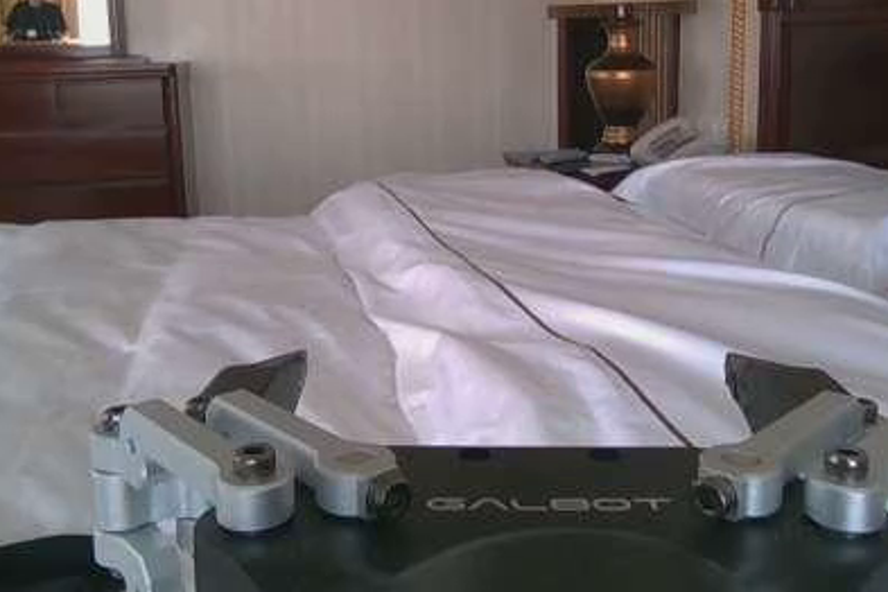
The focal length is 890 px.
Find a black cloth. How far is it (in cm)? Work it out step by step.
Location: (41, 19)
Opposite edges: (5, 20), (64, 20)
Size in the image = 64 − 5 = 59 px
Physical size ≈ 21.3 cm
Distance = focal length × physical size / size in the image = 890 × 21.3 / 59 = 321.3 cm
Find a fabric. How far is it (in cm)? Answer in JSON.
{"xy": [859, 227], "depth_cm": 130.0}
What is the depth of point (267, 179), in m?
3.651
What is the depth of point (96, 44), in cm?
342.7
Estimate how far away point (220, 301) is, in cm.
109.2
